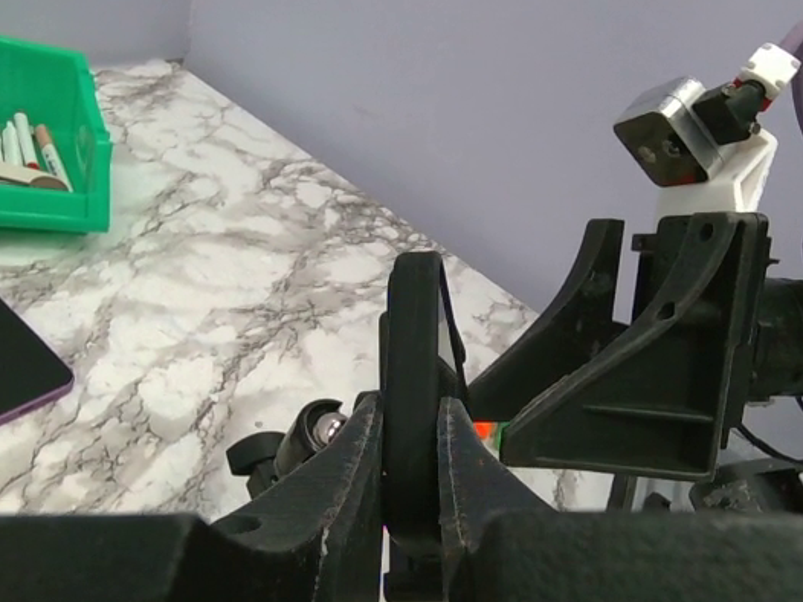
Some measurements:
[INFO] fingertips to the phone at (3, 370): 340 millimeters
